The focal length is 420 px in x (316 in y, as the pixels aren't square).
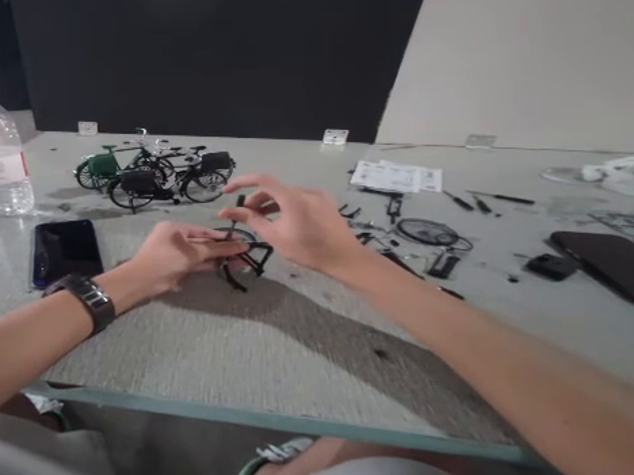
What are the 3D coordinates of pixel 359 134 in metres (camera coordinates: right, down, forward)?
(0.085, -0.303, 1.015)

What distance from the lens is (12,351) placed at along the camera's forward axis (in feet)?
0.817

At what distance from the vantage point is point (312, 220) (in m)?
0.369

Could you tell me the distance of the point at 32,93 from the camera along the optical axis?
0.787 m

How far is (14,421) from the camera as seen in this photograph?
0.464m

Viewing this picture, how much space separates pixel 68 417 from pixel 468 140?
3.983 feet

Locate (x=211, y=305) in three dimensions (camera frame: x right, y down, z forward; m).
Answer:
(-0.095, 0.086, 0.398)

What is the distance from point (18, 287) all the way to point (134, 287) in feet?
0.442

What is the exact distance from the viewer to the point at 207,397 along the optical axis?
0.308 metres

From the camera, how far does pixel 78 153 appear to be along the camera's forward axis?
754 millimetres

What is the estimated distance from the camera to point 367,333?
1.368ft

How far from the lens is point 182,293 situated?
401 mm

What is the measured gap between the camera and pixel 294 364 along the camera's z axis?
0.359 metres

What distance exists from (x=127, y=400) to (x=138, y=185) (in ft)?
1.138

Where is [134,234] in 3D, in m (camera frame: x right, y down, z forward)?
(-0.218, -0.001, 0.493)
